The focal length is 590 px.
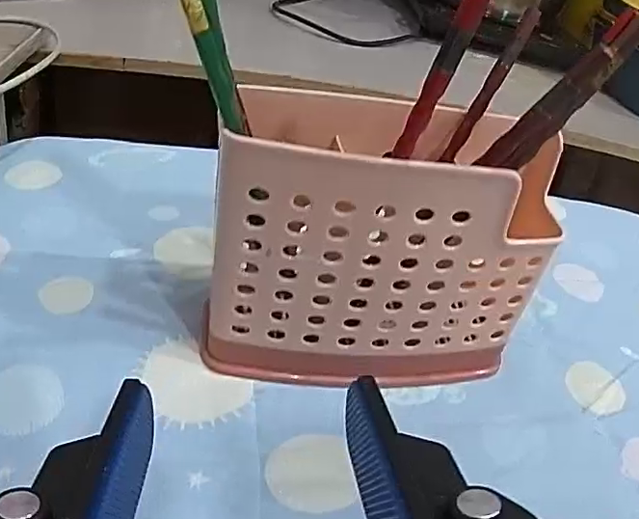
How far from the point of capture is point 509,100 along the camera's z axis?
67.1cm

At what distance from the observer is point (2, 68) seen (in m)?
0.449

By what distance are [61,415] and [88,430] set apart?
18 millimetres

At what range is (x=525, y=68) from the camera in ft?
2.608

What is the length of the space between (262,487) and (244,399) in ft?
0.182

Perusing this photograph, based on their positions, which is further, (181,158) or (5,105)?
(5,105)

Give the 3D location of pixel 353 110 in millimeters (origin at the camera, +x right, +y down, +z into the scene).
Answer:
(18, -77, 303)

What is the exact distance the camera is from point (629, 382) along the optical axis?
376 mm

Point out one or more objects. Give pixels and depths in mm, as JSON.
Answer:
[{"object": "pink perforated plastic utensil basket", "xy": [385, 277], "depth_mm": 293}]

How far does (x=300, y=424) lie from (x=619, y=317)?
0.281 metres

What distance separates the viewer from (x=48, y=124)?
698 mm

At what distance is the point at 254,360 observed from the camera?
329 millimetres

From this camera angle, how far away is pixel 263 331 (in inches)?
12.39

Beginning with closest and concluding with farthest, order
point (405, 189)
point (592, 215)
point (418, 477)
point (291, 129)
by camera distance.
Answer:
point (418, 477) < point (405, 189) < point (291, 129) < point (592, 215)

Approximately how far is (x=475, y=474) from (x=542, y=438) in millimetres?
56

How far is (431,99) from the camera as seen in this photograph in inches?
8.84

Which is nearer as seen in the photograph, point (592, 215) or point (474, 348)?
point (474, 348)

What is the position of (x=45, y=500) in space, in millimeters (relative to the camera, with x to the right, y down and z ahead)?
(-39, 36, 75)
